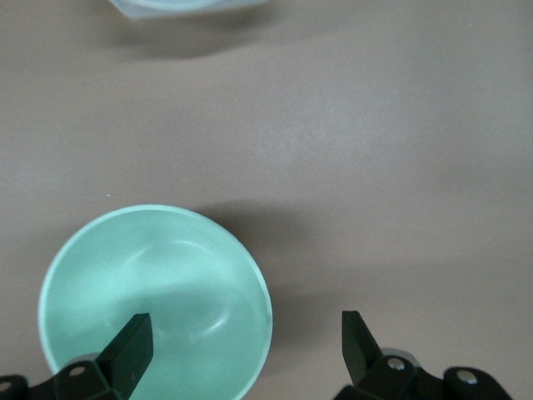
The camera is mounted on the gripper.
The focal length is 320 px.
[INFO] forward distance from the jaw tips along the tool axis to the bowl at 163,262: 64 mm
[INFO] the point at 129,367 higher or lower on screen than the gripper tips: lower
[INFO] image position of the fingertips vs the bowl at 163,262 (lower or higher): lower
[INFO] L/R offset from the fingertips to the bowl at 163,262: 62 mm to the left
